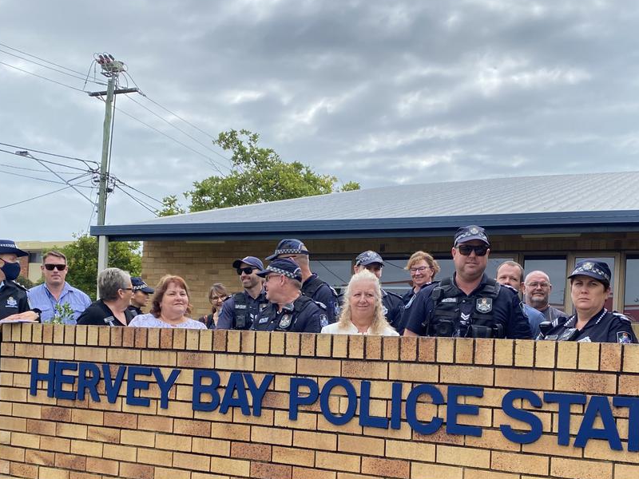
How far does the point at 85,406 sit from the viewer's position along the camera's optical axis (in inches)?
159

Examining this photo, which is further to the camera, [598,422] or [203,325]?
[203,325]

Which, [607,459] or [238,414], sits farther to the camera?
[238,414]

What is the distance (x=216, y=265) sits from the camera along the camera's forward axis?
1213 centimetres

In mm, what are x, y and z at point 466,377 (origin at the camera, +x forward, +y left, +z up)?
(3011, -596, -557)

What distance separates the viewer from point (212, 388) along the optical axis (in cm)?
363

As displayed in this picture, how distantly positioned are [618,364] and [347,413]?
1.14 metres

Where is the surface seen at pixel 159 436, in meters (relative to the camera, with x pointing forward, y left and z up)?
(3.76, 0.80, -0.99)

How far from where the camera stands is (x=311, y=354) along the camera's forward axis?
11.0ft

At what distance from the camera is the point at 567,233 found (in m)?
9.42

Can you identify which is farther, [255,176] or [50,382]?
[255,176]

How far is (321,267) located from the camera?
11.6 metres

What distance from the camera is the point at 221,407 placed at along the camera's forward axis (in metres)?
3.59

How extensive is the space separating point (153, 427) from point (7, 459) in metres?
1.11

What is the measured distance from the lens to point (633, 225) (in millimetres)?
8440

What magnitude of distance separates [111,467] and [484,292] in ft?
6.97

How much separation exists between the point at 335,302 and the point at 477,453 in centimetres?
260

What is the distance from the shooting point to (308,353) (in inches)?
133

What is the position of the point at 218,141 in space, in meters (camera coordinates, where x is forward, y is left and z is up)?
(26.86, 3.60, 3.49)

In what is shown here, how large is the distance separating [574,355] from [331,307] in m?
2.54

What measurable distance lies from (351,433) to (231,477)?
0.69m

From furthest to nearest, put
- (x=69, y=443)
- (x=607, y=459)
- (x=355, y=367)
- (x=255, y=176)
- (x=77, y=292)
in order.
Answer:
(x=255, y=176) > (x=77, y=292) > (x=69, y=443) > (x=355, y=367) > (x=607, y=459)

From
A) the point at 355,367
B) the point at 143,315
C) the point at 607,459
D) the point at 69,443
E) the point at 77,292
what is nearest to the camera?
the point at 607,459
